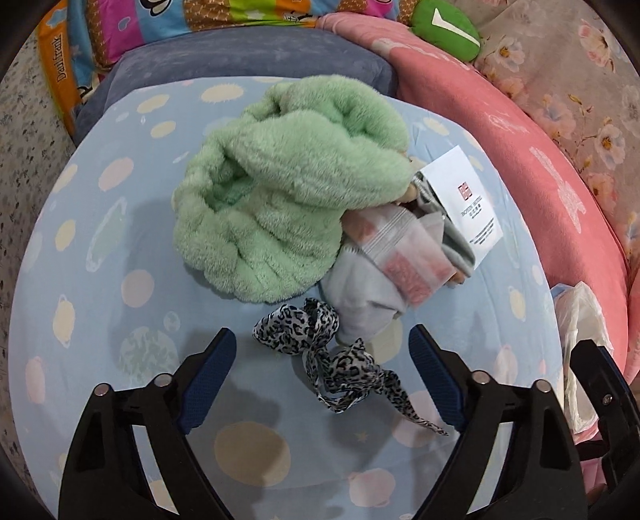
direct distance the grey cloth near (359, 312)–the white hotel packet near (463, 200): 16 cm
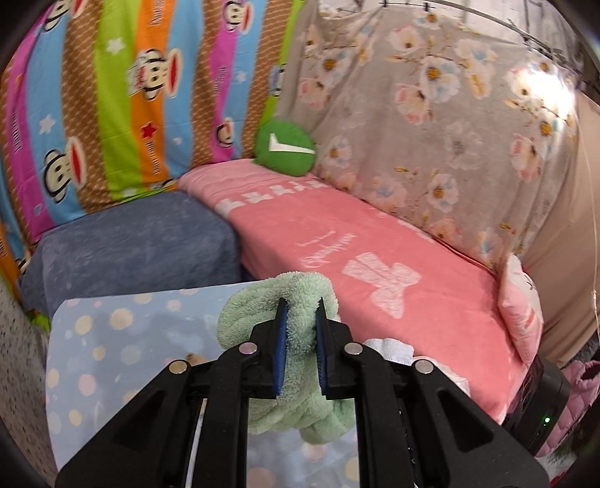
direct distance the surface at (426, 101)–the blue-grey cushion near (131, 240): 128 cm
